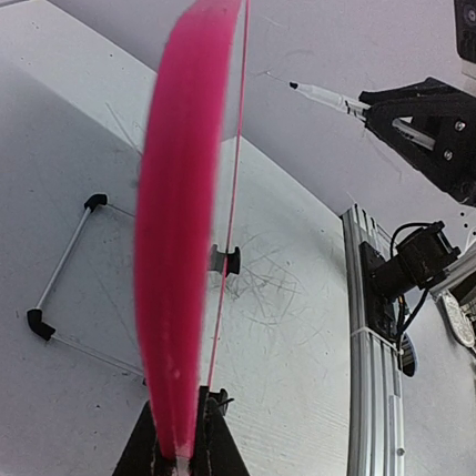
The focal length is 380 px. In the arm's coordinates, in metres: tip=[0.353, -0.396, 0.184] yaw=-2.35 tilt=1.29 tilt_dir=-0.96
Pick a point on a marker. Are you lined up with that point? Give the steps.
Marker: at (327, 98)
Where the gripper would land if lowered straight down: (42, 464)
Offset right in the picture ≈ 0.068 m
Offset up in the picture ≈ 0.166 m
Picture right, in the arm's axes = (cos(yaw), sin(yaw)) = (cos(-2.35), sin(-2.35)) = (-0.703, -0.711)
Picture up, in the arm's axes = (-sin(yaw), cos(yaw)) = (0.711, -0.703)
Move = offset right × picture right + offset up × picture up = 0.068 × (-0.703, -0.711) + 0.166 × (0.711, -0.703) = (0.070, -0.165) m
New position = tip + move = (0.353, -0.396) + (0.070, -0.165) = (0.423, -0.561) m
Length of the move = √(0.070² + (-0.165)²) = 0.179 m
Lined up (within 0.02 m)? 0.179 ≥ 0.02, so no
